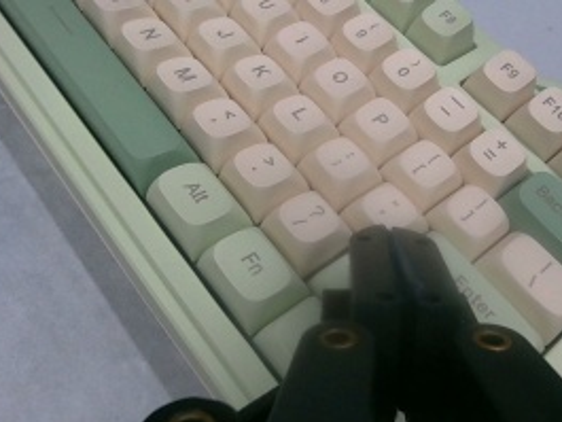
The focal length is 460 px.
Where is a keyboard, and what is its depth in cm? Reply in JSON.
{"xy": [255, 126], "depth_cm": 12.6}
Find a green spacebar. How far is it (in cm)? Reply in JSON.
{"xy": [149, 149], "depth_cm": 11.6}
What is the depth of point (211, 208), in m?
0.111
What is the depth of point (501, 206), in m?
0.129
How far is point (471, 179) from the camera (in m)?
0.131
